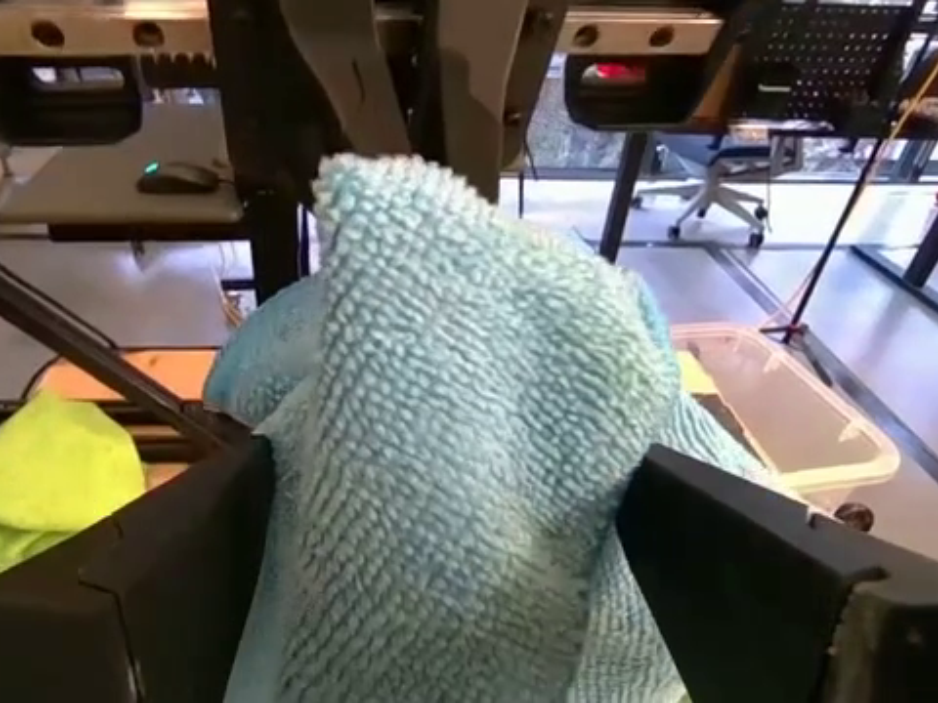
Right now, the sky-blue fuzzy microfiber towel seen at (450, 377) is 1 in from the gripper tips.
